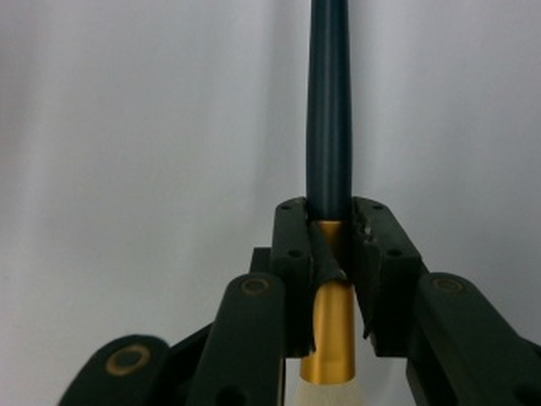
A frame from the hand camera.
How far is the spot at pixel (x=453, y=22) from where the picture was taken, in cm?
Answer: 11.7 centimeters
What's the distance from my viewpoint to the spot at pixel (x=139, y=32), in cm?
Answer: 13.5 centimeters
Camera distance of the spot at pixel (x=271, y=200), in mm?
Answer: 134 millimeters
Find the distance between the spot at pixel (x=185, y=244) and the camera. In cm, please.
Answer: 14.1 centimeters
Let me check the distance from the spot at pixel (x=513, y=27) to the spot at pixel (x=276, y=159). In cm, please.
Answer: 9.0 centimeters
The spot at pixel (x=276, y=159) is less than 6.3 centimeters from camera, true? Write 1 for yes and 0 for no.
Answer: 0
